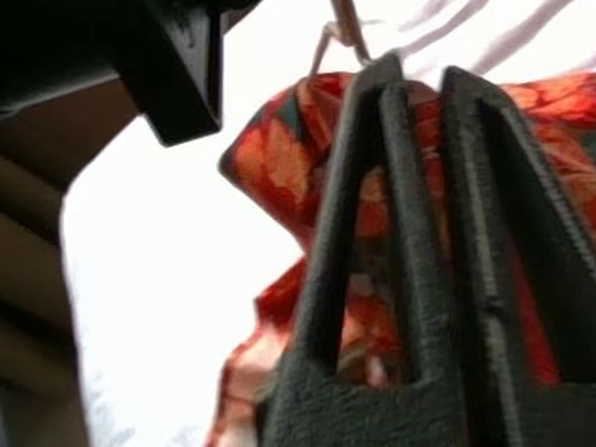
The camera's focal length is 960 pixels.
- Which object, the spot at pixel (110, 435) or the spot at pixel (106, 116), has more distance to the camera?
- the spot at pixel (106, 116)
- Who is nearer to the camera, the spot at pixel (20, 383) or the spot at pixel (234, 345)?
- the spot at pixel (234, 345)
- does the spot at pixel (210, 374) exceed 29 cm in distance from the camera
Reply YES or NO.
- YES
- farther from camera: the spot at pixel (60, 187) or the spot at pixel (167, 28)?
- the spot at pixel (60, 187)
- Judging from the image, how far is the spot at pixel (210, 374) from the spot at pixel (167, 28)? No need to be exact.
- 46 cm
